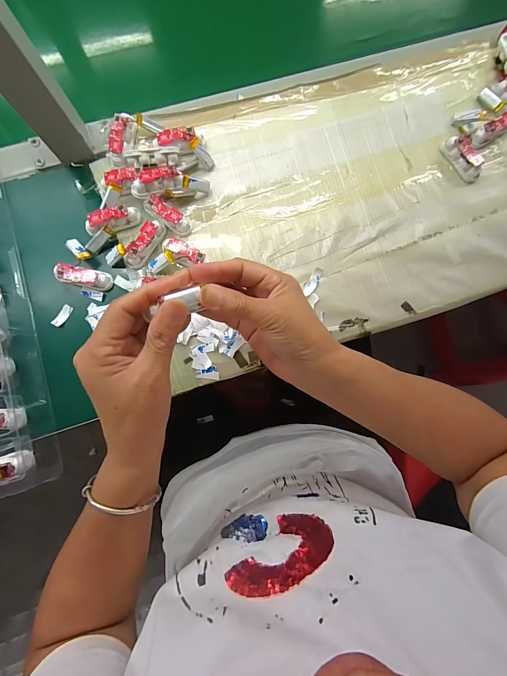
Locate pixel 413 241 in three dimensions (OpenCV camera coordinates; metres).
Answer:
(0.198, -0.119, 0.365)

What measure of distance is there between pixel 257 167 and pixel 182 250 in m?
0.143

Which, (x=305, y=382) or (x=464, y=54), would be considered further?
(x=464, y=54)

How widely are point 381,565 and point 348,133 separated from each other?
45.3 cm

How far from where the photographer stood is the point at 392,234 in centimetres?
36.6

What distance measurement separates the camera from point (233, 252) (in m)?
0.354

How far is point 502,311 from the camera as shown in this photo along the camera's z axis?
2.594 feet

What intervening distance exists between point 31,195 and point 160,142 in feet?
0.548

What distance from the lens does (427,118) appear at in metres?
0.383

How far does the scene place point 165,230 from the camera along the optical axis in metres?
0.351

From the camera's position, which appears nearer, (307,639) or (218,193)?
(307,639)

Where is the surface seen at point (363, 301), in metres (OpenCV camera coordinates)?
(0.132, -0.043, 0.355)

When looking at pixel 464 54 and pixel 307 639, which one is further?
pixel 464 54

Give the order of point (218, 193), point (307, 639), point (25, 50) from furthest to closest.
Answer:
point (218, 193)
point (25, 50)
point (307, 639)

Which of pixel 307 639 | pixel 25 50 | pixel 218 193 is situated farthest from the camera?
pixel 218 193

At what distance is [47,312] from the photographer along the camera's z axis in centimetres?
33.7

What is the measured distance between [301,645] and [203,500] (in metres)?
0.229

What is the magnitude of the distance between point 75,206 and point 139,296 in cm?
23.3

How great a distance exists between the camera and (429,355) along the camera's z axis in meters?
1.060

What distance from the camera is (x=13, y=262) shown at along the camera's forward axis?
1.104ft

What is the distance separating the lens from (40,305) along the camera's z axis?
0.337 metres

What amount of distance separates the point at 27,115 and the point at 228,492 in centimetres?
46.4

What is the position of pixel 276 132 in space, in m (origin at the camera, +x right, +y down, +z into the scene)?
(0.029, -0.257, 0.371)
